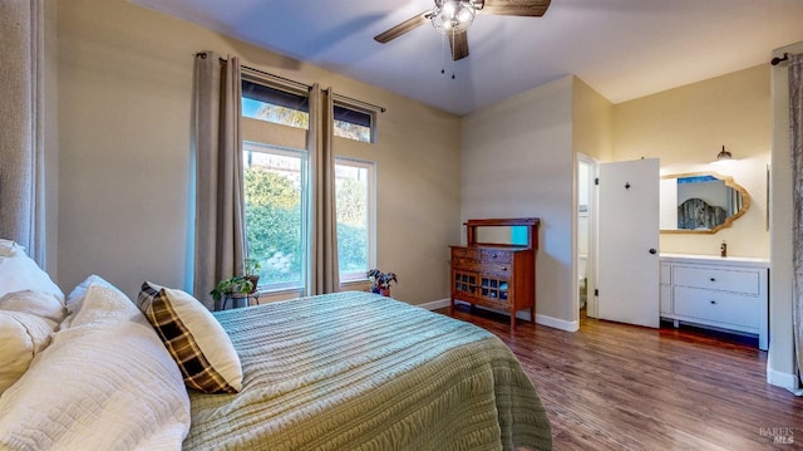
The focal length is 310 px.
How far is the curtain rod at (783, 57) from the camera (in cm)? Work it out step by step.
Edge pixels: (770, 63), (794, 53)
Physical size: about 18.6 cm
Apparent size = sqrt((794 - 770)^2 + (63 - 53)^2) = 26 px
Depth = focal length * physical size / apparent size = 310 * 18.6 / 26 = 221.8 cm
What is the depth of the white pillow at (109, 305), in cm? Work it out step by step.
Edge pixels: (60, 328), (147, 322)
Physical size: about 27.4 cm
Apparent size = sqrt((147 - 60)^2 + (328 - 322)^2) = 87 px
Depth = focal length * physical size / apparent size = 310 * 27.4 / 87 = 97.6 cm
